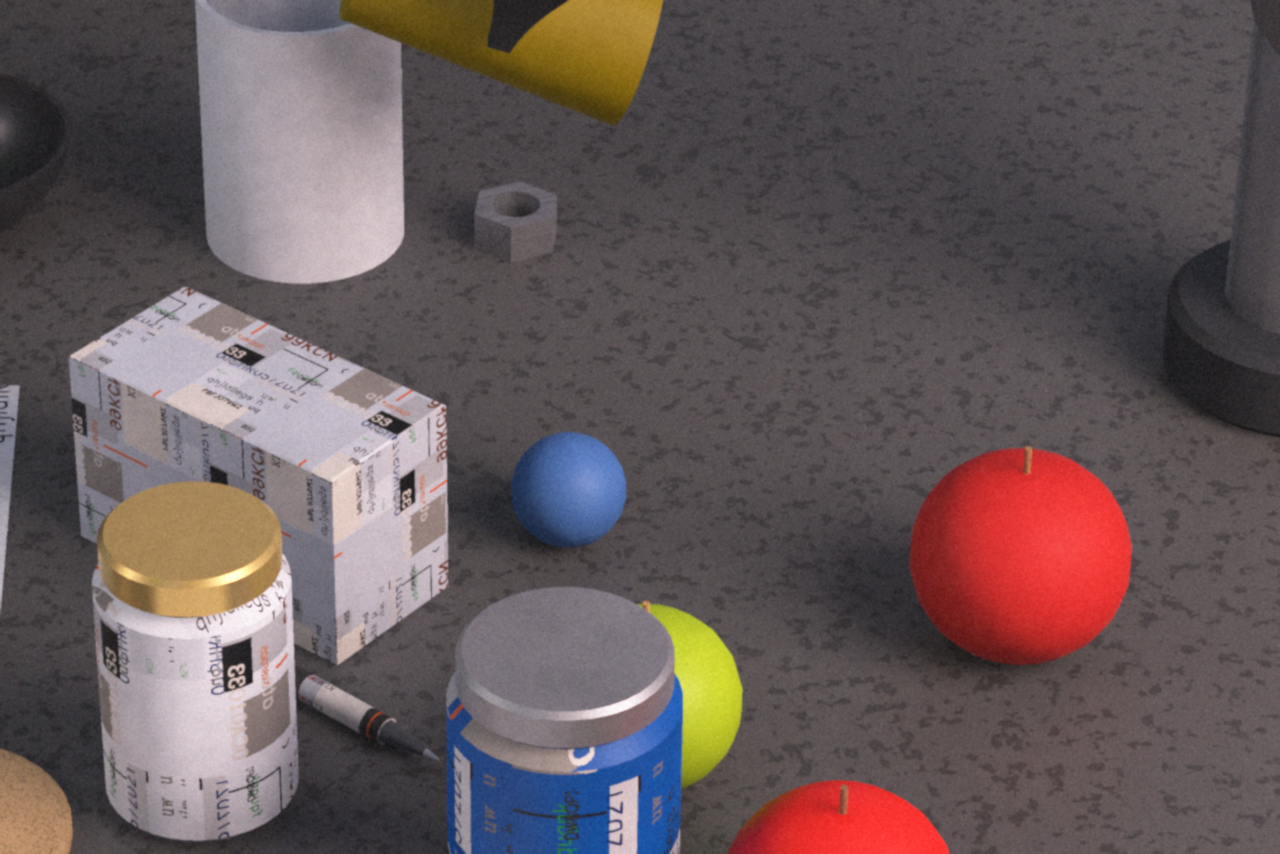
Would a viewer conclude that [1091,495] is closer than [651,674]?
No

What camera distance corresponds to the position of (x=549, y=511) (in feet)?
5.284

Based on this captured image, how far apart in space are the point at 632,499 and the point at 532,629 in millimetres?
257

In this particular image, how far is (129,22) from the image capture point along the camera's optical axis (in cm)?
196.4

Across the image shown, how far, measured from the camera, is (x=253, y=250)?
1.782 m

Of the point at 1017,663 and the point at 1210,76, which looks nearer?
the point at 1017,663

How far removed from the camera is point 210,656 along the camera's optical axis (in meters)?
1.440

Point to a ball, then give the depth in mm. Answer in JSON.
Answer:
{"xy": [568, 489], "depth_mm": 1608}

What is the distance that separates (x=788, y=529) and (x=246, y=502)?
0.262 metres

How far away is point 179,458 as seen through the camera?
1.577 m

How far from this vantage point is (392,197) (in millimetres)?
1791

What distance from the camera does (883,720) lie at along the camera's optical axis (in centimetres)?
155.2

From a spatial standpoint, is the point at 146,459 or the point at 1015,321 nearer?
the point at 146,459

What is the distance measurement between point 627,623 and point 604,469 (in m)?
0.207

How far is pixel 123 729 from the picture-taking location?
1.467 m

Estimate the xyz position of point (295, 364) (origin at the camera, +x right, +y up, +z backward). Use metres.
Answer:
(-0.124, 0.023, -1.588)

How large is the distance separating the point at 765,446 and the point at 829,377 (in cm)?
5.5

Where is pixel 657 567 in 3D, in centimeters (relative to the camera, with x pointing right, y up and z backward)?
(0.6, -5.2, -162.6)
